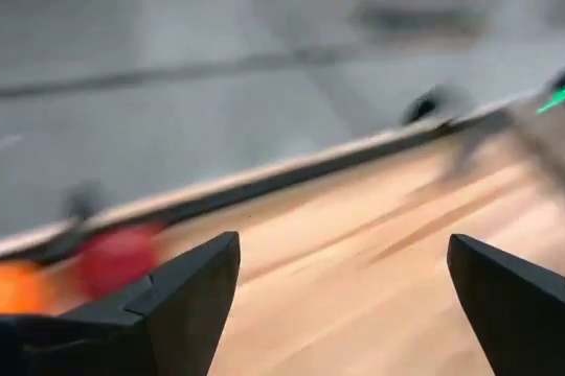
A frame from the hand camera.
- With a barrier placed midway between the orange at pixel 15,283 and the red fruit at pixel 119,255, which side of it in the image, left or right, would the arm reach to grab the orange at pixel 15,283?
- left
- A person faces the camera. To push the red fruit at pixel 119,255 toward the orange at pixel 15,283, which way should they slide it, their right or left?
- right
